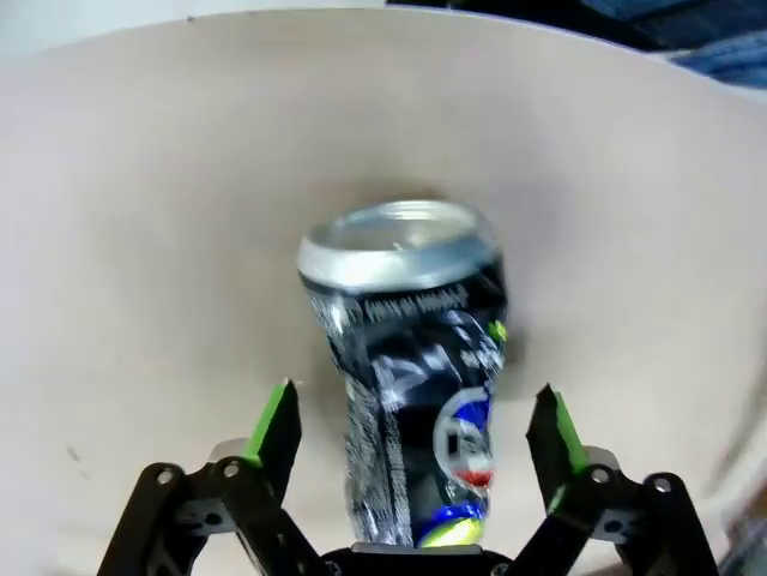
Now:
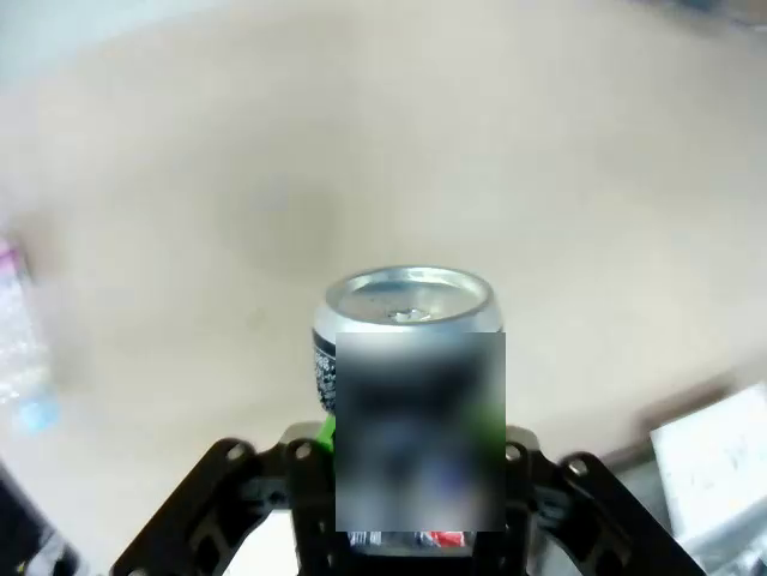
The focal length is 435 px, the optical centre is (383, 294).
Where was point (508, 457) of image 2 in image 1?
on the gripper
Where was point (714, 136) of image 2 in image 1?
[710, 307]
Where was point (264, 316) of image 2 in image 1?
[69, 456]
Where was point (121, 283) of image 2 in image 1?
out of view
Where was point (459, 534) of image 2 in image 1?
moved
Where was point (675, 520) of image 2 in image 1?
out of view
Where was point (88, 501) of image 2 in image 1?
out of view
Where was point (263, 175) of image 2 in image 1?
[40, 315]
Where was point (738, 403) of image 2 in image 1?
out of view
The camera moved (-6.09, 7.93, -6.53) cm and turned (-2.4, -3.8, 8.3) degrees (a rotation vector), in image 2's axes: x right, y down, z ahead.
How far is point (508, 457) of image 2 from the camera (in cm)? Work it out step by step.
Same point in image 1: it moves with the camera, so can't triangulate
Estimated depth ≈ 10.2 cm
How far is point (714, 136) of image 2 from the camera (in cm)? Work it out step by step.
Same point in image 1: (710, 307)
Lens distortion: too large to triangulate
Estimated depth ≈ 20.6 cm
